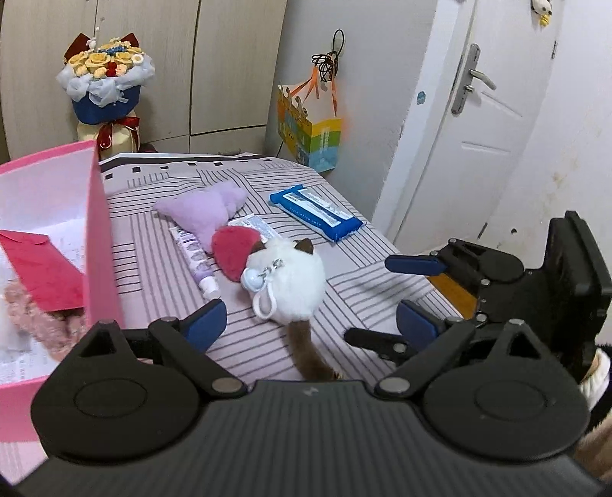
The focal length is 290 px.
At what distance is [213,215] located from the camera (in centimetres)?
32.5

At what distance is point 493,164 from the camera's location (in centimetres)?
99.2

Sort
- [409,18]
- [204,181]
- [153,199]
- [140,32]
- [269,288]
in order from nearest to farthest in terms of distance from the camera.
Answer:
[269,288] → [153,199] → [204,181] → [409,18] → [140,32]

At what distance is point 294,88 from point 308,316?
2.501 ft

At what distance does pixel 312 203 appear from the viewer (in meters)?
0.410

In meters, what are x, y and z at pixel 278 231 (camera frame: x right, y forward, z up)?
(-0.039, 0.373, 0.005)

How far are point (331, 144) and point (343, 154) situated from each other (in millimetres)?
53

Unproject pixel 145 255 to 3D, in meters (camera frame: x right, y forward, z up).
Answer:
(-0.189, 0.294, -0.024)

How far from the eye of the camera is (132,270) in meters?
0.271

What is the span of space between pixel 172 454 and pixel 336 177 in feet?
2.932

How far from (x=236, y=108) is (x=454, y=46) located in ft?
2.648

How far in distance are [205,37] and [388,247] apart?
90.0 cm

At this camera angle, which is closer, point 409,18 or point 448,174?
point 409,18

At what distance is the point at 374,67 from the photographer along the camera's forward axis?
2.148 ft

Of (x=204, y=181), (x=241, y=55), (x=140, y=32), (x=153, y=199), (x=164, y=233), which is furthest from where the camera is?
(x=241, y=55)

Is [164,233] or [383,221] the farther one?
[383,221]

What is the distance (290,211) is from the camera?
403 mm

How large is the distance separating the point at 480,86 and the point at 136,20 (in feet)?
3.529

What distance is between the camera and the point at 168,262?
0.966 feet

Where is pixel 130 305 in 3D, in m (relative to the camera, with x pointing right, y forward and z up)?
(-0.177, 0.238, -0.069)

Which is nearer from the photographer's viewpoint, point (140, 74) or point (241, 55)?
point (140, 74)

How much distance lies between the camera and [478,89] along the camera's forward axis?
667 millimetres

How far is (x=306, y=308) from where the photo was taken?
23.5 centimetres
